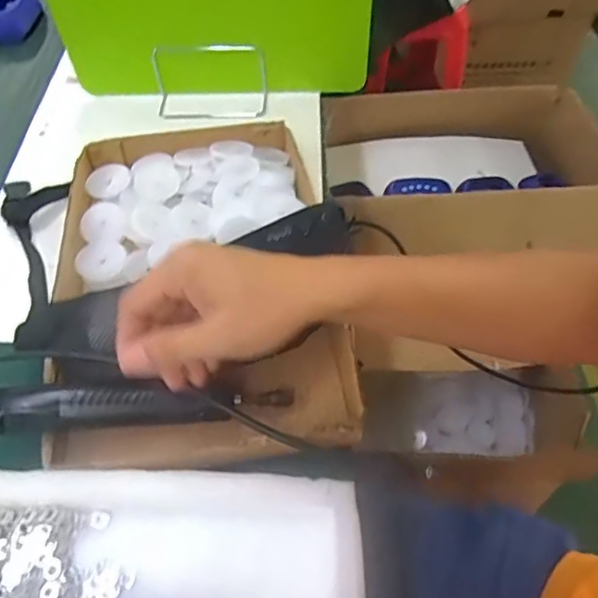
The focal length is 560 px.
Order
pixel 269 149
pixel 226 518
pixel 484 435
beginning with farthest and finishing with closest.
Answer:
pixel 484 435
pixel 269 149
pixel 226 518

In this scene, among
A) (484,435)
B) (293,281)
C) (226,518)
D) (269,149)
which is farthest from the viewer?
(484,435)

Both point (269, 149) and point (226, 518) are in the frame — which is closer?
point (226, 518)

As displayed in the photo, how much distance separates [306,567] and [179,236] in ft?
1.159

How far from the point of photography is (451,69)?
62.80 inches

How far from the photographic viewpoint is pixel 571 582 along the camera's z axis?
1.605ft

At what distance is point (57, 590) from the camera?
0.388 m

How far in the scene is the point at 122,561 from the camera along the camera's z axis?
40.0 centimetres

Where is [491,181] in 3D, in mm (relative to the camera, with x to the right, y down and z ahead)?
(440, -268, 1289)

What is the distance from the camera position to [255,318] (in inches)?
14.10

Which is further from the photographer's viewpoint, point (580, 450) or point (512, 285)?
point (580, 450)

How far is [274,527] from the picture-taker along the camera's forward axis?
403 mm

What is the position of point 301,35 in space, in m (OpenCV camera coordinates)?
(0.003, -0.344, 0.735)

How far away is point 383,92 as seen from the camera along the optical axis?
1.374 metres

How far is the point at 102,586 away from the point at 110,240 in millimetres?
340

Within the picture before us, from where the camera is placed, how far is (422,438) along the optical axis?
3.673 feet

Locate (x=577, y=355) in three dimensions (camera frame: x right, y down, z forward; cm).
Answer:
(21.9, 4.4, 44.3)

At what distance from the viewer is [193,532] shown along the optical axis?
407 millimetres

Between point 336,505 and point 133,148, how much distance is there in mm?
487

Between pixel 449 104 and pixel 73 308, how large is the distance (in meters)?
1.153

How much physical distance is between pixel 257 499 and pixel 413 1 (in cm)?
123.9

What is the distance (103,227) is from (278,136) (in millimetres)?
239

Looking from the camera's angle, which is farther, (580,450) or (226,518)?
(580,450)
